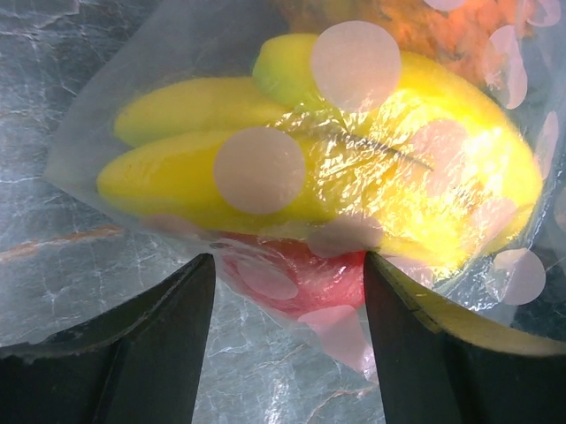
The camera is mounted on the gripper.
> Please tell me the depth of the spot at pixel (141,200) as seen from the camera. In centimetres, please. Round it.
12 cm.
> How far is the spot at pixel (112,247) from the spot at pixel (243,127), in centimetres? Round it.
11 cm.
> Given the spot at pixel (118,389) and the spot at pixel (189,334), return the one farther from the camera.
The spot at pixel (189,334).
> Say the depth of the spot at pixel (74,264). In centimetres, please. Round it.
18 cm.
